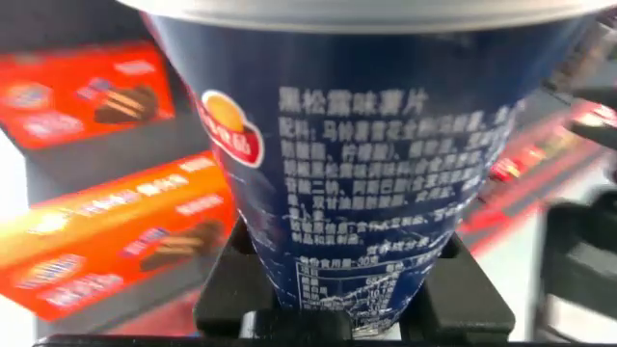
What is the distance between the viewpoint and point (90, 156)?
0.410 metres

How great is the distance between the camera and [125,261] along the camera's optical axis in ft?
0.877

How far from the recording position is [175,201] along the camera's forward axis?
262mm

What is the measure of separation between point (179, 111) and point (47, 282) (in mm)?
287

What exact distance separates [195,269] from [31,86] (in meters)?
0.260

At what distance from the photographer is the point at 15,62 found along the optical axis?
1.094 ft

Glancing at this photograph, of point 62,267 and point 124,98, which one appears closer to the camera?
point 62,267

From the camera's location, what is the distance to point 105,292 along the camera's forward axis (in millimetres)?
278

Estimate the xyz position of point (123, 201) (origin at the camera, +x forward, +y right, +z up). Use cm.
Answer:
(25.4, -14.4, -2.1)

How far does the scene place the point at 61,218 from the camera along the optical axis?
0.780 ft

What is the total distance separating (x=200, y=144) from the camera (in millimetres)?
457

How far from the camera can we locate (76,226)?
0.773 feet

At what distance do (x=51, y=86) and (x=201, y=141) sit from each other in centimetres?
17.5

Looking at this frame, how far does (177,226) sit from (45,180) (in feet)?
0.740

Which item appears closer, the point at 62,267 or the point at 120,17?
the point at 62,267

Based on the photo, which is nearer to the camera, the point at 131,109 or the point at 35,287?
the point at 35,287

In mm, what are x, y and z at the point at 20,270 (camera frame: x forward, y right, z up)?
(218, -194, -65)

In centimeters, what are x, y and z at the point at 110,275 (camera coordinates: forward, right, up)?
(26.7, -16.4, -8.4)

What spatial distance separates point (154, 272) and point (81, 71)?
0.800ft

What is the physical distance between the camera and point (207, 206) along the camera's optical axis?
0.279 metres

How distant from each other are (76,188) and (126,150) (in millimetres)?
76
